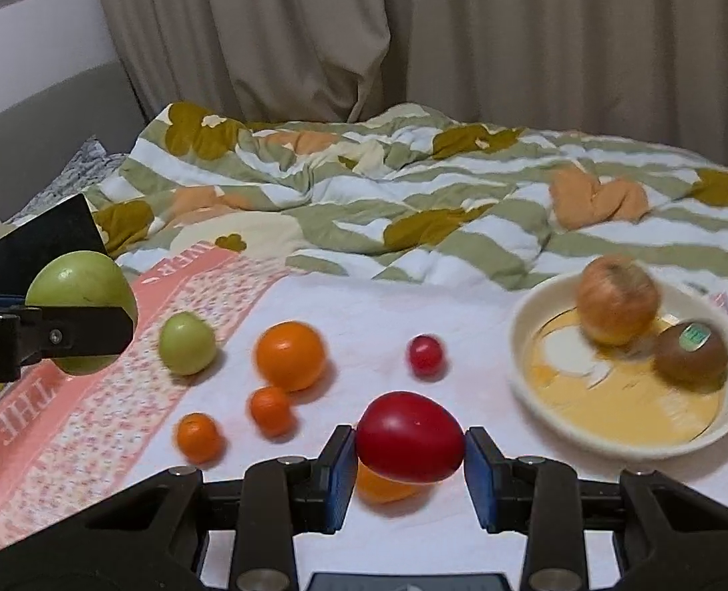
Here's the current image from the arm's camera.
Estimate the camera's range to the dark flat box located at (45, 242). Give it in centimetres. Format: JSON
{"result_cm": 93.8}

Estimate the camera's range to the surface at (183, 171). Give it in centimetres. Format: JSON
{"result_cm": 121.6}

Estimate the camera's range to the pale apple located at (616, 300). Give it in centimetres. Format: JSON
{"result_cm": 33.4}

Estimate the camera's range to the surface at (587, 153). Give it in centimetres. Format: JSON
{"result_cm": 113.0}

Estimate the camera's range to the small red tomato located at (425, 354). Give it in centimetres. Format: JSON
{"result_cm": 37.9}

Estimate the camera's range to the small green apple located at (186, 344). Give it in centimetres. Format: JSON
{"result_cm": 40.9}

